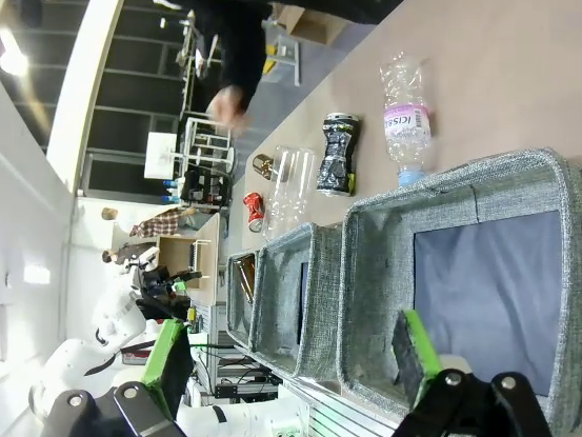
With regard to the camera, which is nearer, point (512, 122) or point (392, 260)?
point (512, 122)

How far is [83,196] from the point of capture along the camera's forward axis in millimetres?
5337

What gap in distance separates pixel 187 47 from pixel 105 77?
1483 millimetres

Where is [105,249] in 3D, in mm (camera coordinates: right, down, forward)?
(-2836, 466, 5395)

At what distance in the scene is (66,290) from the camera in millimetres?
5105

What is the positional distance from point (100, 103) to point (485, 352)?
21.180 feet

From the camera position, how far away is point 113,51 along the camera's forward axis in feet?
18.437

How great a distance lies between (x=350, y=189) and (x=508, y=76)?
0.316 m

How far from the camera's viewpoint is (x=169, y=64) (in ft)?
19.455

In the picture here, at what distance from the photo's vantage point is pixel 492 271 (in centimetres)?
33.2

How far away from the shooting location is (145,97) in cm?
577.5

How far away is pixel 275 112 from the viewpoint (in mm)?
3421

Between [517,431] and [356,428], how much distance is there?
0.795 m

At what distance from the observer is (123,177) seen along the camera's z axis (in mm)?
5590

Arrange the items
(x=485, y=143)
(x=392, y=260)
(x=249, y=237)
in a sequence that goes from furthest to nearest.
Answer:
1. (x=249, y=237)
2. (x=392, y=260)
3. (x=485, y=143)

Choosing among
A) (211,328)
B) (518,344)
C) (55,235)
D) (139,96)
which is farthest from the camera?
(139,96)

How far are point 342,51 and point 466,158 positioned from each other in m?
2.165

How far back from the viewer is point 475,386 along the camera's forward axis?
0.095 metres

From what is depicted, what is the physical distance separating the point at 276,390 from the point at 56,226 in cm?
395.6

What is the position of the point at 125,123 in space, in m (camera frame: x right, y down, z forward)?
(-2.648, -1.530, 5.643)

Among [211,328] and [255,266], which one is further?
[211,328]

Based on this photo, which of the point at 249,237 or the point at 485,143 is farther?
the point at 249,237

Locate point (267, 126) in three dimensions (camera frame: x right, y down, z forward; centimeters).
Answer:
(-22.1, -88.5, 362.6)
